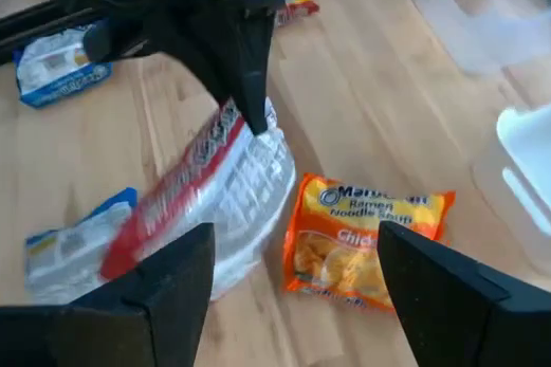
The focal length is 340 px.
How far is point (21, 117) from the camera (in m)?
0.459
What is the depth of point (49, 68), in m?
0.435
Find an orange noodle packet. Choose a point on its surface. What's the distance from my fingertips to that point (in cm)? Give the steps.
Where the fingertips would meet: at (301, 234), depth ≈ 10.9 cm
Orange noodle packet: at (367, 240), depth ≈ 28.1 cm
Forward = object depth − fingertip depth = 28.1 − 10.9 = 17.2 cm
Right of the fingertips ≈ 7.1 cm
Down from the fingertips ≈ 3.4 cm
Straight-line distance = √(forward² + right² + down²) = √(17.2² + 7.1² + 3.4²) = 18.9 cm
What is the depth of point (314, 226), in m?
0.306
